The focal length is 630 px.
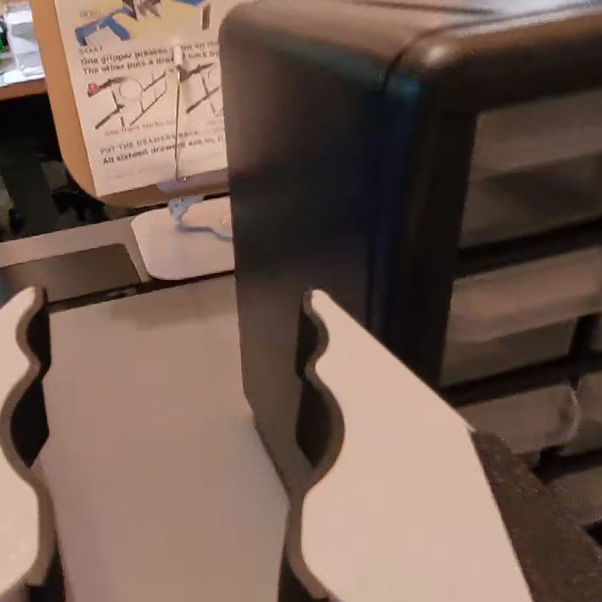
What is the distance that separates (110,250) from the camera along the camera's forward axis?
22.78 inches

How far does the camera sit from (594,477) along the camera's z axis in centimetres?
25.1

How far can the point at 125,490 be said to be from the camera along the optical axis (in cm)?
31.4

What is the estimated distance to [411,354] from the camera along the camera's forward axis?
17.6 cm

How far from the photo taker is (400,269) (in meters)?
0.165

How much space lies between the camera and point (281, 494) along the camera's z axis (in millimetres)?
315
